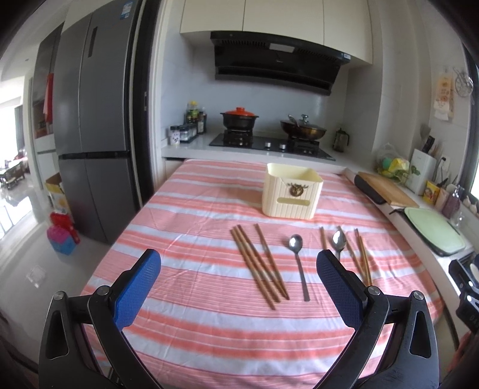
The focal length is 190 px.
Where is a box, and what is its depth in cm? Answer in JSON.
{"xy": [292, 189], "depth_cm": 48.7}
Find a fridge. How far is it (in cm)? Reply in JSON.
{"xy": [100, 77], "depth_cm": 65.8}
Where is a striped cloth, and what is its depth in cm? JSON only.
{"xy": [205, 329], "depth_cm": 23.4}
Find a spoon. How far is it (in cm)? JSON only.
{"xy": [295, 243], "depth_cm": 41.8}
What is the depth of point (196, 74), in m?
1.199
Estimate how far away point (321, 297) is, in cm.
29.4
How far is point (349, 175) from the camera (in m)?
0.868
